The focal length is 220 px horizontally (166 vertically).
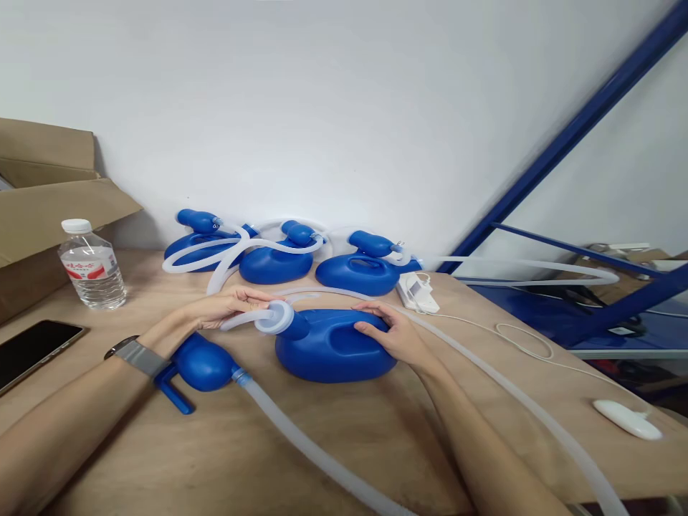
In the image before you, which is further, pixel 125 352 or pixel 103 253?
pixel 103 253

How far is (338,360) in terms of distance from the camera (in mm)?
334

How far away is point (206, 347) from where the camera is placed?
10.89 inches

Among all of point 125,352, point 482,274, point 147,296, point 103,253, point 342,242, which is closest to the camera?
point 125,352

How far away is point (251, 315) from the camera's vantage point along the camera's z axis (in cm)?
29.2

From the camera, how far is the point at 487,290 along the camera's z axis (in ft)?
3.67

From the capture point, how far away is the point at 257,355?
13.88 inches

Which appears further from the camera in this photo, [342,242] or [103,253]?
[342,242]

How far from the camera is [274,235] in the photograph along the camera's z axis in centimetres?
64.6

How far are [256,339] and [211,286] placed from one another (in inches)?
6.52

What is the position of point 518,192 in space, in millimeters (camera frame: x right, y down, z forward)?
(473, -249, 816)

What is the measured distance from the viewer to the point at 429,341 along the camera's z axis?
1.781ft

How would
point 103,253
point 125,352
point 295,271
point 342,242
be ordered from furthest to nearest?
point 342,242, point 295,271, point 103,253, point 125,352

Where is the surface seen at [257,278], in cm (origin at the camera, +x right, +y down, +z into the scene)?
(-21.9, 7.2, 53.9)

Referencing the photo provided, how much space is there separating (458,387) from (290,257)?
408mm

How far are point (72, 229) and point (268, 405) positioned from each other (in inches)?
16.28

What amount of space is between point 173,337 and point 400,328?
321 millimetres

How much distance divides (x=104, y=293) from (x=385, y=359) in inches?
19.42

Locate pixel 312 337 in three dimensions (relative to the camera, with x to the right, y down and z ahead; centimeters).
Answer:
(-4.6, 15.3, 32.5)

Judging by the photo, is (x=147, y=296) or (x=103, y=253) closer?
(x=103, y=253)

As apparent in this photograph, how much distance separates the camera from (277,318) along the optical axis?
28.4 centimetres

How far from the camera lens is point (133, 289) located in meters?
0.38

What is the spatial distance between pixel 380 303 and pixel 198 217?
1.507 ft
